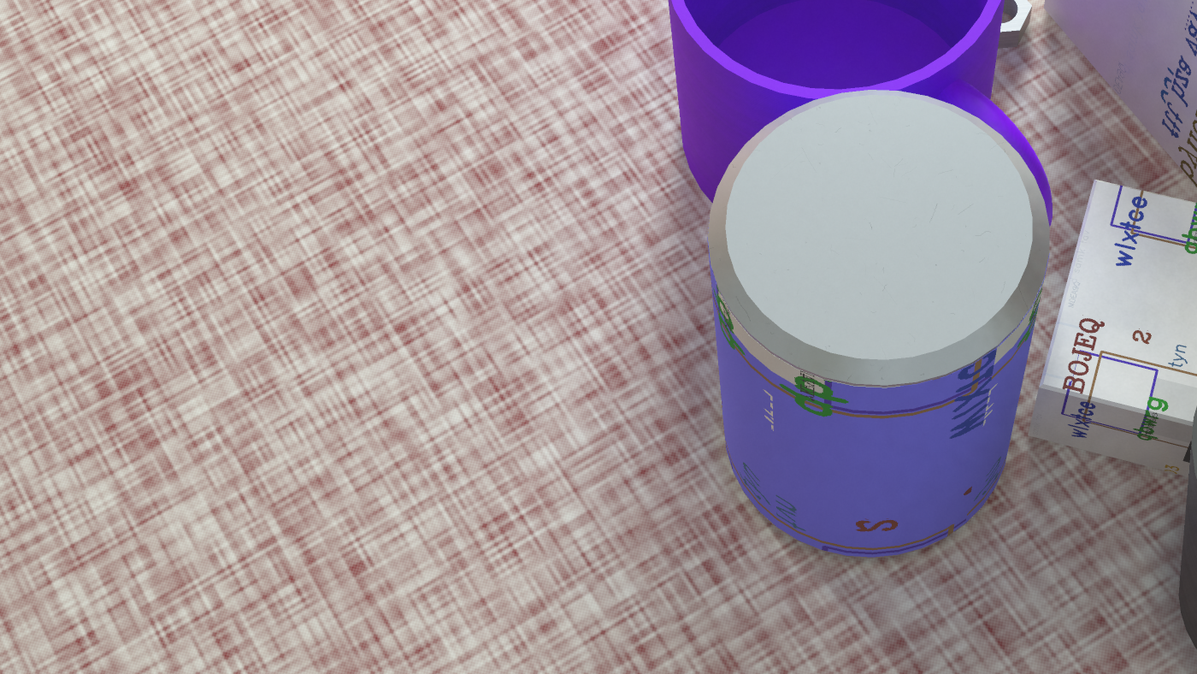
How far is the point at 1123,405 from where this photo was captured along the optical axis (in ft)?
1.686

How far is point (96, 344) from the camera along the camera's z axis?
1.912ft

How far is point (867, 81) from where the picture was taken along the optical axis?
594mm

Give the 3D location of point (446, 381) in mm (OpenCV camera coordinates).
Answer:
(-41, 12, 568)

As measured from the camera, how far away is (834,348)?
0.440 metres

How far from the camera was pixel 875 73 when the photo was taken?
59.5cm

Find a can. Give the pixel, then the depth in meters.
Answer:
(874,316), 0.442 meters

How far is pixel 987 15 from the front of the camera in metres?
0.514

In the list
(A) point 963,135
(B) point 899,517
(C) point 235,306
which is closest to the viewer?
(A) point 963,135

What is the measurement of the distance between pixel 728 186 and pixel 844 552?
0.379 ft

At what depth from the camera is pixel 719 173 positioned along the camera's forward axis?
1.853 ft

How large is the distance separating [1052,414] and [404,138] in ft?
0.662

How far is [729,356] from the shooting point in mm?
475

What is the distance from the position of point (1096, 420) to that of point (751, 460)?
8.9cm

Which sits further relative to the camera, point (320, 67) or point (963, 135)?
point (320, 67)

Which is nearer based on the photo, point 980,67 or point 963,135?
point 963,135

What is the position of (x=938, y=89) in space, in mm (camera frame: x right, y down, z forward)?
(84, -61, 515)

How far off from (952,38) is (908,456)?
0.546 ft
